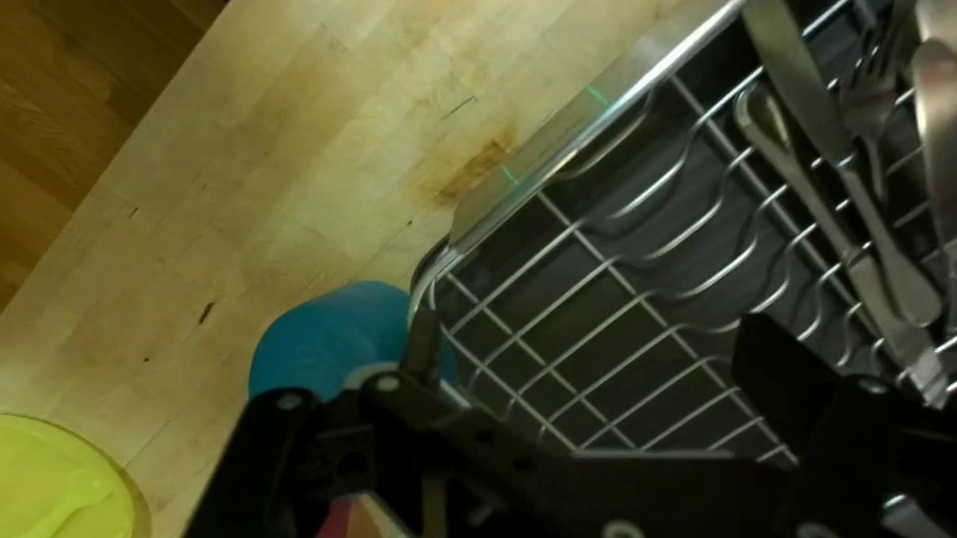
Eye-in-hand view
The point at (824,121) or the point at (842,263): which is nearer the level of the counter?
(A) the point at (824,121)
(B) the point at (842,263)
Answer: B
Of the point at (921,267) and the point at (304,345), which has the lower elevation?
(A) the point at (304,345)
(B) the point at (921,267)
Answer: B
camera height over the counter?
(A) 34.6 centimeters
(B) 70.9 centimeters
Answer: A
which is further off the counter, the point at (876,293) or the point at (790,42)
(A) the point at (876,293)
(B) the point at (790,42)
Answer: B
